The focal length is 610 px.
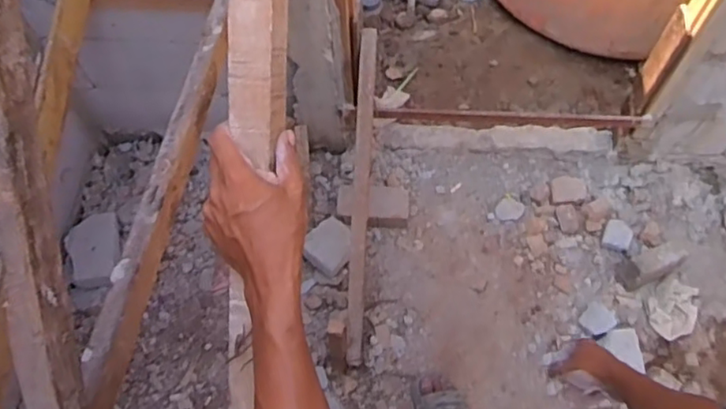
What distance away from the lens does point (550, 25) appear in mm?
2230

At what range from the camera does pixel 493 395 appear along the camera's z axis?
1634mm

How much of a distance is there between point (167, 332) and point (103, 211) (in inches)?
17.54

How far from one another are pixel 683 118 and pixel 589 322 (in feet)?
2.120

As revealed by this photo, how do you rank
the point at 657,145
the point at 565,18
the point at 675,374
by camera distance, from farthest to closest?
the point at 565,18 > the point at 657,145 > the point at 675,374

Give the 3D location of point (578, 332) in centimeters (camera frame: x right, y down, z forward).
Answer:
(60.3, 35.6, 169.5)

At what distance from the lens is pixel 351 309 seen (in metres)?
1.552

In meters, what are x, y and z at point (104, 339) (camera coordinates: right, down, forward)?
(-0.351, 0.183, 0.824)

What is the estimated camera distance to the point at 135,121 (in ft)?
6.124

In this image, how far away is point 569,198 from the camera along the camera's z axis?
1868mm

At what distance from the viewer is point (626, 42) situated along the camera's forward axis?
2109 mm

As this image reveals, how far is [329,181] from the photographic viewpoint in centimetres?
190.6

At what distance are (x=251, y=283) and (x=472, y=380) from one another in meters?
1.268

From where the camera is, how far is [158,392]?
1.619 m

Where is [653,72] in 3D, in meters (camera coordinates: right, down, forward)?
(0.779, -0.355, 1.632)

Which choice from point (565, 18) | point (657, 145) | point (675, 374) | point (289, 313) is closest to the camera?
point (289, 313)

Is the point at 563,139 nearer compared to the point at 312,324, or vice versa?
the point at 312,324

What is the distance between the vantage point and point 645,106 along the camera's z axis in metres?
1.702

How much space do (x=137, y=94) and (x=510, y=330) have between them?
1.261m

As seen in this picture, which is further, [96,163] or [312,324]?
[96,163]

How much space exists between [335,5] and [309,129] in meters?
0.489

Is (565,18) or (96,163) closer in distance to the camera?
(96,163)

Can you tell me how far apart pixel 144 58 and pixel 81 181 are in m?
0.474
